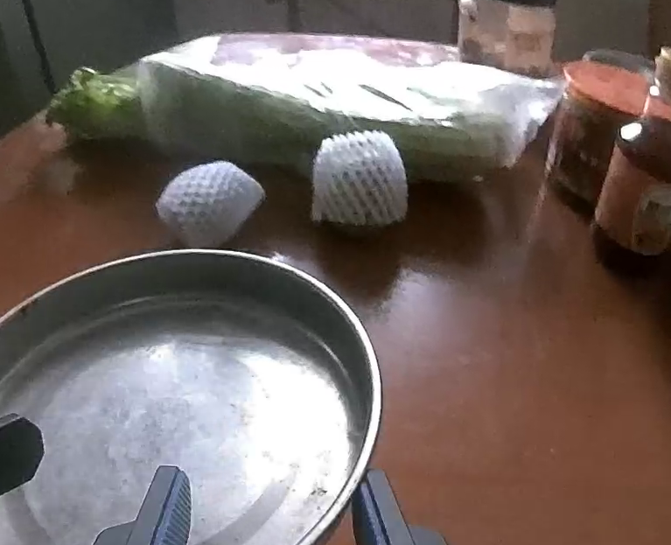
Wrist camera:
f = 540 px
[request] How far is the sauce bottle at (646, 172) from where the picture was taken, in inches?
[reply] about 11.6 inches
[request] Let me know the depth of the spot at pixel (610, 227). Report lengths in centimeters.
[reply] about 33.5 centimeters
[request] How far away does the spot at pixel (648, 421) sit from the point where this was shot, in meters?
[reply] about 0.256 meters
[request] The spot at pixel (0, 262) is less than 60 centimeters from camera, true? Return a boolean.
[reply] true
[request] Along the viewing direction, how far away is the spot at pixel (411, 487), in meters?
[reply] about 0.233 meters
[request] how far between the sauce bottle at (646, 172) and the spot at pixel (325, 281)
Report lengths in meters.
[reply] about 0.217 meters
